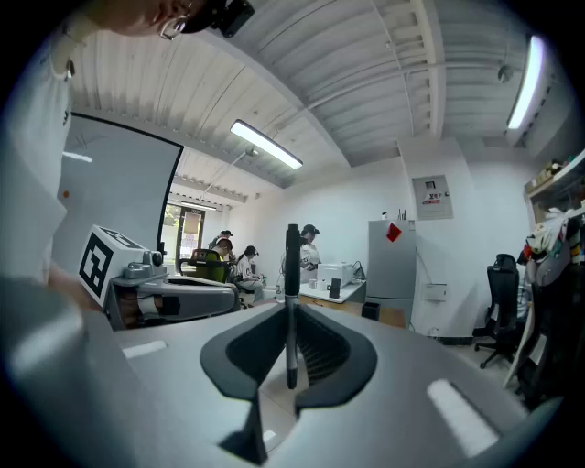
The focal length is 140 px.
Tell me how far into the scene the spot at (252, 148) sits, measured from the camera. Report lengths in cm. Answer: 180 cm
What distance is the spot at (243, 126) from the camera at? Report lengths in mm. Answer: 1292 mm
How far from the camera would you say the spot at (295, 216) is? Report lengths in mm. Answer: 3030 mm
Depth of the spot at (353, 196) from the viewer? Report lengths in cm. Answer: 224 cm
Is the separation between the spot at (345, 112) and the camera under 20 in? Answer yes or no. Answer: no
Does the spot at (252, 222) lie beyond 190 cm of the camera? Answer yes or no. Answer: yes
